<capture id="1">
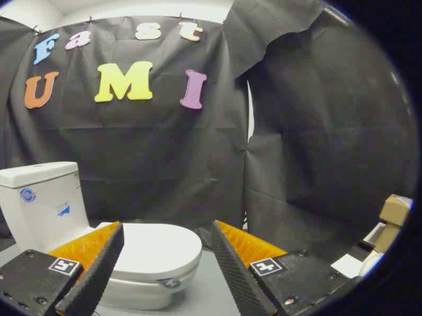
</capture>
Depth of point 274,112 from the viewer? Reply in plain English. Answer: 83.8 cm.
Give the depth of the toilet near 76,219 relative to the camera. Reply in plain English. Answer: I'd say 47.9 cm.
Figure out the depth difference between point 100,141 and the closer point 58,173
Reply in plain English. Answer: Looks like 53.5 cm.
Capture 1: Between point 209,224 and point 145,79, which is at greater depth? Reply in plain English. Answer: That's point 209,224.
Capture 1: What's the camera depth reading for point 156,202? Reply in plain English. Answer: Point 156,202 sits about 112.7 cm away.
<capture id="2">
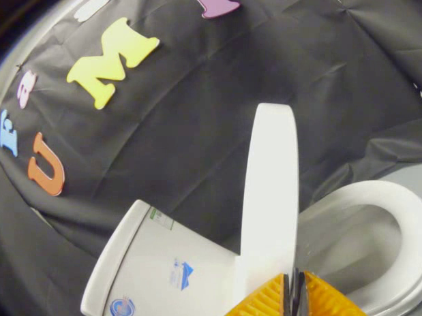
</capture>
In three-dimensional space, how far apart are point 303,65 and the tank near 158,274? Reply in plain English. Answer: Straight line: 93.7 cm.
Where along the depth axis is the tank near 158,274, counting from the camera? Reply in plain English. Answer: Looks like 39.9 cm.
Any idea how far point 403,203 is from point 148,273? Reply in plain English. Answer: Roughly 54.3 cm in a straight line.
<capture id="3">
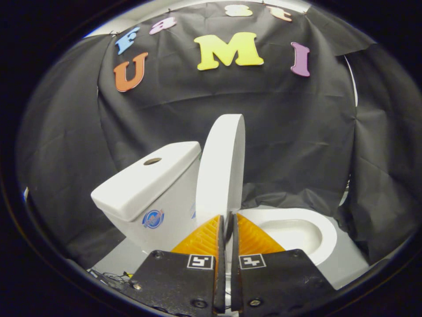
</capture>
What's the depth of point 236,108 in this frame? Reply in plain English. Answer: It's 82.0 cm away.
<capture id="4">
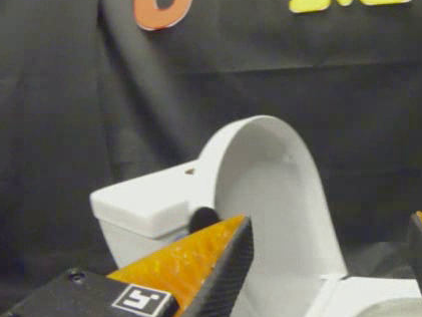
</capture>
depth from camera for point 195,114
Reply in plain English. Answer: The depth is 121.7 cm.
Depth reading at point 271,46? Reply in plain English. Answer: 99.4 cm, roughly.
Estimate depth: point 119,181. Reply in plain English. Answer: Roughly 154.8 cm.
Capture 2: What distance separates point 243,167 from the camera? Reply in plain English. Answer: About 99.4 cm.
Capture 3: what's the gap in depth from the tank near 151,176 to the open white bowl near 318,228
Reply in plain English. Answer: It's 10.1 cm deeper.
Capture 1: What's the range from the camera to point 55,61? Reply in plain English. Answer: 64.4 cm, roughly.
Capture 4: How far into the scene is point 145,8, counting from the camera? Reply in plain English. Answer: 117.7 cm, roughly.
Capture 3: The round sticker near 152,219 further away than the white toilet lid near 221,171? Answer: Yep.
